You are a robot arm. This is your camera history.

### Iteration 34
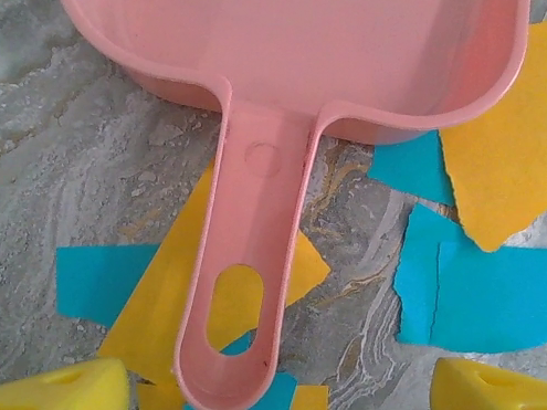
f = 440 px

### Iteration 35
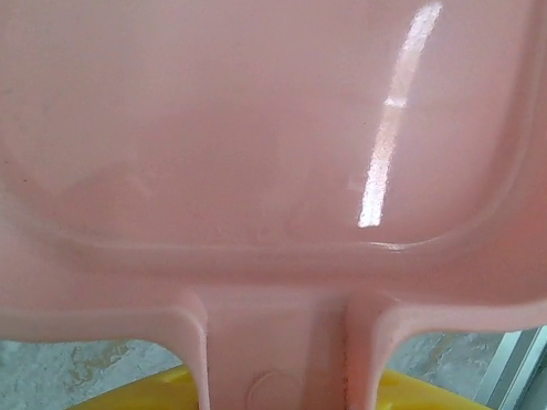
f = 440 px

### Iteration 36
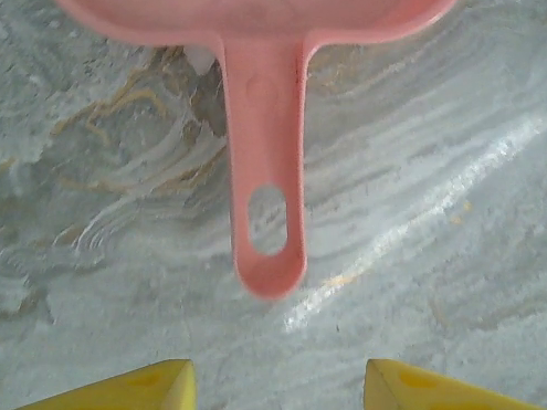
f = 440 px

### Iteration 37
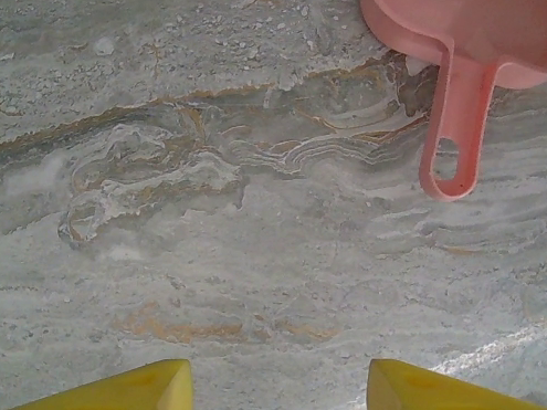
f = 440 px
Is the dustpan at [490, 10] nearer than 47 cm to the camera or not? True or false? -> true
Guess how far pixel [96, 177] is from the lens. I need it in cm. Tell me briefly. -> About 24 cm.
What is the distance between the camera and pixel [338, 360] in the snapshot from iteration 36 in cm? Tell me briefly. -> About 21 cm.
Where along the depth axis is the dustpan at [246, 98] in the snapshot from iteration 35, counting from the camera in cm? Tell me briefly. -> Approximately 9 cm.
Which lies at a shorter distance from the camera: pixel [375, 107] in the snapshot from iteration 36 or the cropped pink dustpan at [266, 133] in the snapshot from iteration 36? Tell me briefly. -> The cropped pink dustpan at [266, 133] in the snapshot from iteration 36 sits closer.
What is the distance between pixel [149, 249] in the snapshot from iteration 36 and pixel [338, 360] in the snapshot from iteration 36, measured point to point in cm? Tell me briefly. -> Approximately 10 cm.
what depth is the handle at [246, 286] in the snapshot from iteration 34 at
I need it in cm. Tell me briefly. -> The handle at [246, 286] in the snapshot from iteration 34 sits about 14 cm away.
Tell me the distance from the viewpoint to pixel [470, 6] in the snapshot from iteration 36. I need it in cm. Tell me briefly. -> That's 17 cm.
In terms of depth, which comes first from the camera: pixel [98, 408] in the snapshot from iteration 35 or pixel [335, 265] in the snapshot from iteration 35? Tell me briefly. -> Pixel [98, 408] in the snapshot from iteration 35 is closer.
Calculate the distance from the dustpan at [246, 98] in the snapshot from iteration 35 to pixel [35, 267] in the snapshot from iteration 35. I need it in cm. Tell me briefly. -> Just about 5 cm.
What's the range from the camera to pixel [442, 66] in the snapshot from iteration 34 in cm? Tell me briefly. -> 16 cm or so.
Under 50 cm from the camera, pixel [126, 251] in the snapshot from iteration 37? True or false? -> true
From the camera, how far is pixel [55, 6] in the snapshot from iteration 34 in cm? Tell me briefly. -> The camera is 15 cm from pixel [55, 6] in the snapshot from iteration 34.
